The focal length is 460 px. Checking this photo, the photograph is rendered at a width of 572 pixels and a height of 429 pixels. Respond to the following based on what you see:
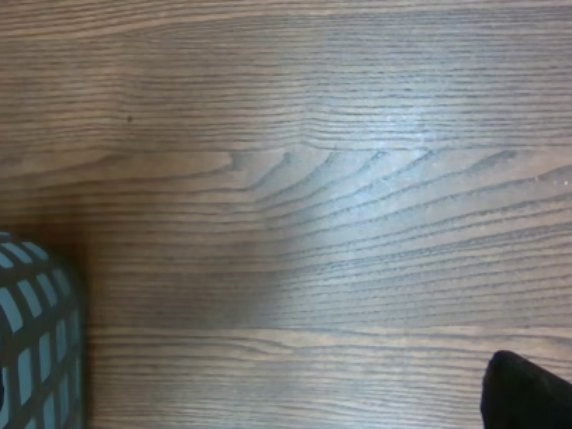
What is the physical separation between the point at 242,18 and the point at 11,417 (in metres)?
0.263

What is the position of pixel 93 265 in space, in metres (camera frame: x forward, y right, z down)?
(0.313, -0.138, 0.036)

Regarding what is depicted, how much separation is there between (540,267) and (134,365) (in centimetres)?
28.8

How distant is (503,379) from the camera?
0.298 ft

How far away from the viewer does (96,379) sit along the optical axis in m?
0.319

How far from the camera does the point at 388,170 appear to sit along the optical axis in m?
0.315

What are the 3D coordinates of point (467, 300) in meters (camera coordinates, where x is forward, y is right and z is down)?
(0.324, 0.122, 0.058)

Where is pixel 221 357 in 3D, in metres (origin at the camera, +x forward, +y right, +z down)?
(0.321, -0.047, 0.102)

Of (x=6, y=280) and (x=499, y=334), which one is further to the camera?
(x=499, y=334)

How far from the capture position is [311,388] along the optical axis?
32.5 centimetres

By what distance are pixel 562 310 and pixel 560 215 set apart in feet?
0.210

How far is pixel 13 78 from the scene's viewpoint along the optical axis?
300 mm

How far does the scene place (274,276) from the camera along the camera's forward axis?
31.8cm

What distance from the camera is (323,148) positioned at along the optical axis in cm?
31.2

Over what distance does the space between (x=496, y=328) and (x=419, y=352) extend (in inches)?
2.13

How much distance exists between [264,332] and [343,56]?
195mm

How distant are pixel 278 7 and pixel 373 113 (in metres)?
0.094

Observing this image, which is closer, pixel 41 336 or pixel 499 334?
pixel 41 336

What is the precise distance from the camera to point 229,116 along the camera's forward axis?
0.308 meters

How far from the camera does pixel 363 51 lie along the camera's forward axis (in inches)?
12.13

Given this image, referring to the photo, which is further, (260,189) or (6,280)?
(260,189)
